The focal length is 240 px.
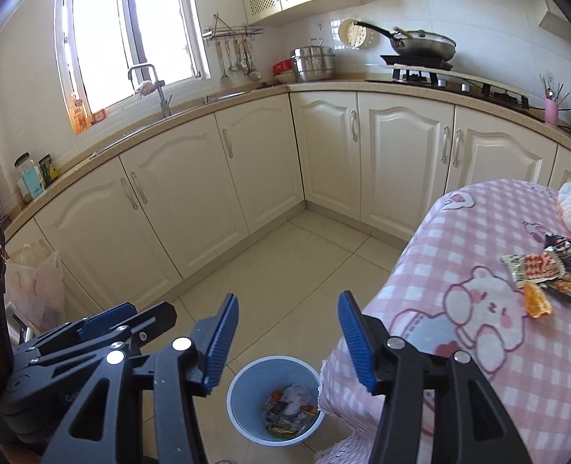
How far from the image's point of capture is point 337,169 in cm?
115.1

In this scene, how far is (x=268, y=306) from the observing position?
0.99 m

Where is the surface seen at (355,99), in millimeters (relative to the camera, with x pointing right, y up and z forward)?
(290, 552, 842)

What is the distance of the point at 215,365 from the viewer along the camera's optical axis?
0.248 feet

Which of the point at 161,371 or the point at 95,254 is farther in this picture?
the point at 95,254

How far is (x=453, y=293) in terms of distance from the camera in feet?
0.43

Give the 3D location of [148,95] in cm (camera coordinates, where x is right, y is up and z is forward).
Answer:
(-81.1, 81.2, 105.3)

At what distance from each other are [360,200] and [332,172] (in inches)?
8.08

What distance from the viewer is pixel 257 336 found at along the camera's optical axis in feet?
2.89

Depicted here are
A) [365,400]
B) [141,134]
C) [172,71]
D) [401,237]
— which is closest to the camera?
[365,400]

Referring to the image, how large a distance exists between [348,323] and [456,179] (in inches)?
34.92

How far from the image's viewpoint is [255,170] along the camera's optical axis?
1142mm

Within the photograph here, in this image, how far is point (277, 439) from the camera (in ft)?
1.60

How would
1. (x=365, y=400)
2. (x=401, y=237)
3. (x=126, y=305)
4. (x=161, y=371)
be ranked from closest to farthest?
1. (x=161, y=371)
2. (x=365, y=400)
3. (x=126, y=305)
4. (x=401, y=237)

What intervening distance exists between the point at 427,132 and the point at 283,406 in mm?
1053

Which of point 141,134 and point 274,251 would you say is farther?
point 274,251

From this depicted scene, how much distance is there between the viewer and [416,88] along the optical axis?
62.0 centimetres

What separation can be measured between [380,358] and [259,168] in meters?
1.16

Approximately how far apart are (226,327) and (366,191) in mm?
1099

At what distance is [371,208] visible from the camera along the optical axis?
3.681ft

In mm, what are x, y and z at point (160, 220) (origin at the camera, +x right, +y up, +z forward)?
(-524, 52, 894)

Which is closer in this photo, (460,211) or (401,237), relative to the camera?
(460,211)

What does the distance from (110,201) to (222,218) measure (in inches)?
21.59
